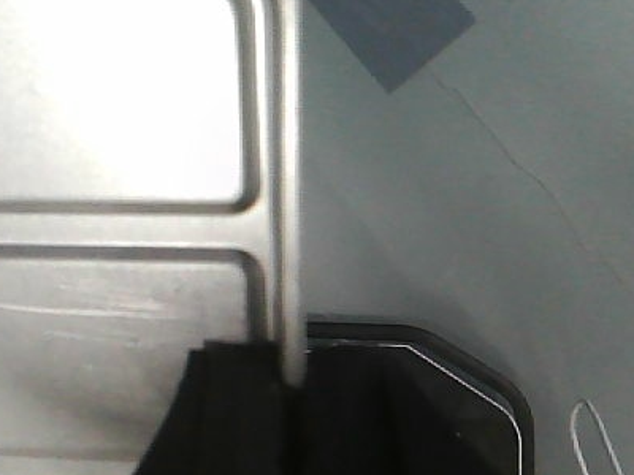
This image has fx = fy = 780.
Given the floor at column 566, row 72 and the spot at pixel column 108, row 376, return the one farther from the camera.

the floor at column 566, row 72

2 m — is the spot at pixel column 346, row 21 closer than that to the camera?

yep

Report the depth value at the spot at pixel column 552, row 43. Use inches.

roughly 37.0 in

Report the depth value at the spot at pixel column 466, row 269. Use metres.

roughly 0.970 m

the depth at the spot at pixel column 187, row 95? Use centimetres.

roughly 11.2 cm

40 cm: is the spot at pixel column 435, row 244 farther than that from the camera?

yep

